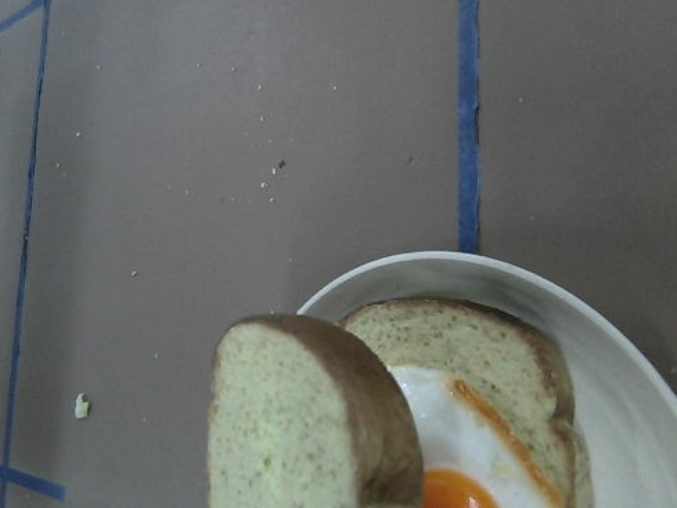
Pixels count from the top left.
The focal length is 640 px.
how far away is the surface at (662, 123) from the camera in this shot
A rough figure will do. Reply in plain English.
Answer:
Somewhere near 22 cm.
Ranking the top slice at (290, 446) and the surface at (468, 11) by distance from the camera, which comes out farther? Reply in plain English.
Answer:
The surface at (468, 11) lies farther out.
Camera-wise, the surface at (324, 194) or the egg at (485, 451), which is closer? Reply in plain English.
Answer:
The egg at (485, 451), by the look of it.
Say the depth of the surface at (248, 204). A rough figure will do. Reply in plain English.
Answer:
35 cm, roughly.
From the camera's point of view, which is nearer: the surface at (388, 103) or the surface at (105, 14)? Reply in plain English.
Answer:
The surface at (388, 103) is nearer the lens.
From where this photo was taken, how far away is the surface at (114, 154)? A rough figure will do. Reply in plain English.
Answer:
45 cm or so.
